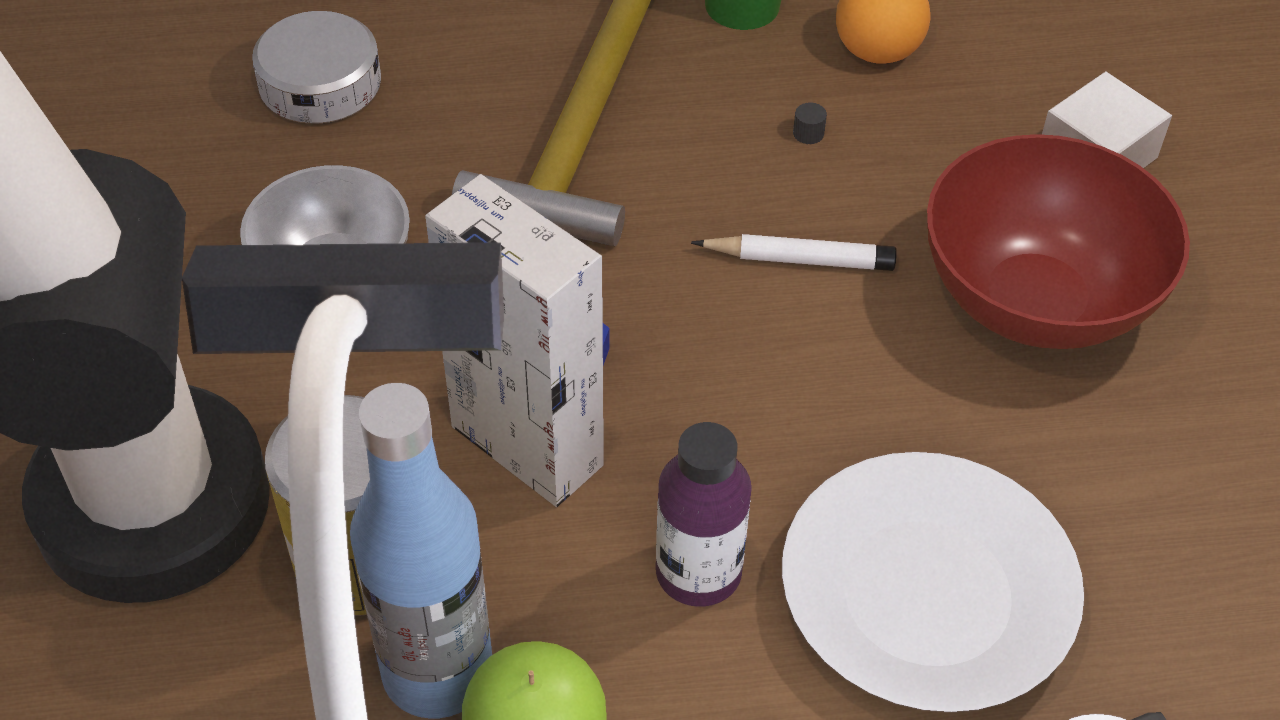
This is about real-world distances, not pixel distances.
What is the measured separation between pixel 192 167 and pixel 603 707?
0.507 meters

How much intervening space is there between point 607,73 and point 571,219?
0.454 feet

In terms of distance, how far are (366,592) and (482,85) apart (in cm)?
48.9

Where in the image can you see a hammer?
(578, 135)

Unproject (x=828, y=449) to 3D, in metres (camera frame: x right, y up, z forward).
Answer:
(0.111, -0.053, 1.011)

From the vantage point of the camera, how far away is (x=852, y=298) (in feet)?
3.557

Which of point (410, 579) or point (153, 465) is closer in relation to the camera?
point (410, 579)

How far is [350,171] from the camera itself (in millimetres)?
1092

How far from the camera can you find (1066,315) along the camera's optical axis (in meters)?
1.072

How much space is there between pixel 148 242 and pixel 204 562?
0.198m

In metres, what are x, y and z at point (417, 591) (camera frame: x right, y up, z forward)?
(-0.104, -0.108, 0.799)

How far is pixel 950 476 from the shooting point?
97.9 centimetres

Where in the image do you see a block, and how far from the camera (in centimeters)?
(1111, 119), 112.9 centimeters

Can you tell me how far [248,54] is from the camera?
1.220 metres

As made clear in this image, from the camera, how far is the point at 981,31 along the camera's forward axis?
124.5 centimetres

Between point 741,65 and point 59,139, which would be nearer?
point 59,139

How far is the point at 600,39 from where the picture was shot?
119.8 centimetres

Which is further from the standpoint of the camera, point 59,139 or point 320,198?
point 320,198

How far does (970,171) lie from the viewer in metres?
1.085
